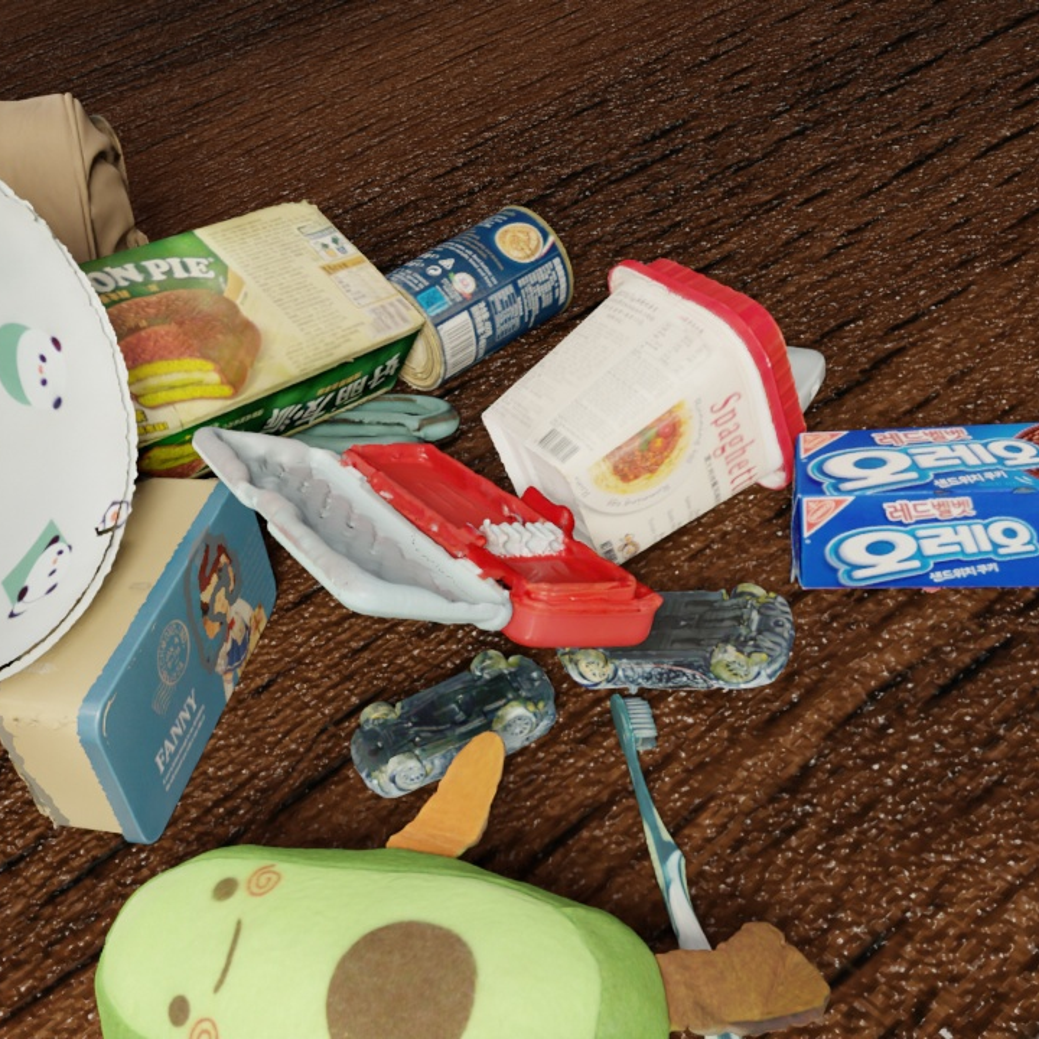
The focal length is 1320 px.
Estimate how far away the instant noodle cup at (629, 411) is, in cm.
66.0
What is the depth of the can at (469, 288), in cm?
81.9
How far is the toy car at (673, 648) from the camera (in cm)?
58.1
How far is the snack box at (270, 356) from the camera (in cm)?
71.9
